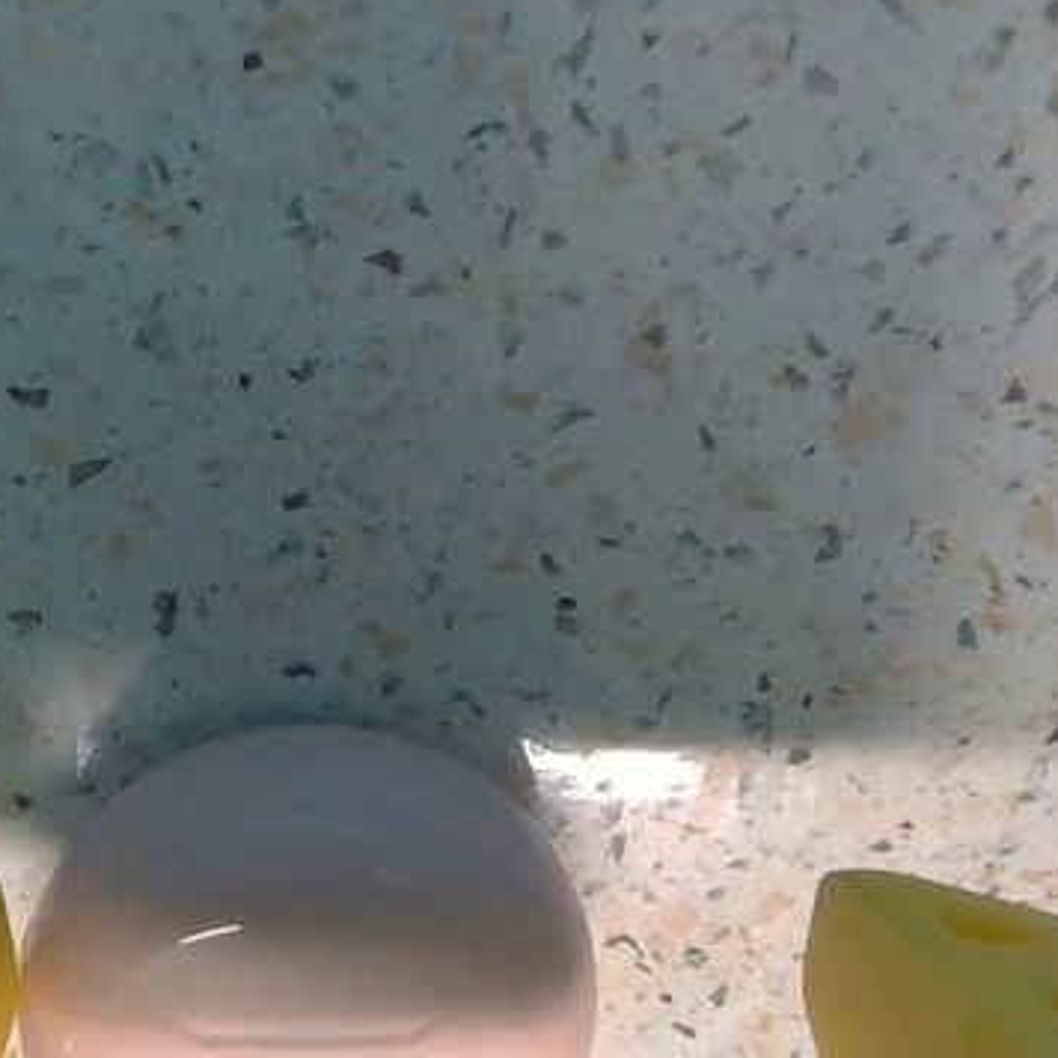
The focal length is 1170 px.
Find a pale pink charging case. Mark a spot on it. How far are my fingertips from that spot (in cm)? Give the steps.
Where the fingertips would meet: pixel (407, 931), depth: about 9.3 cm
Pale pink charging case: pixel (310, 985), depth: about 9.0 cm
Ahead = object depth - fingertip depth = 9.0 - 9.3 = -0.3 cm
Right of the fingertips: about -0.8 cm
Down from the fingertips: about 0.3 cm
Straight-line distance = sqrt(ahead^2 + right^2 + down^2) = sqrt((-0.3)^2 + (-0.8)^2 + 0.3^2) = 0.9 cm
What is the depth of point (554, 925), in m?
0.098
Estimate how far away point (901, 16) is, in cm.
9.0
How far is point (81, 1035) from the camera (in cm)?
9.2
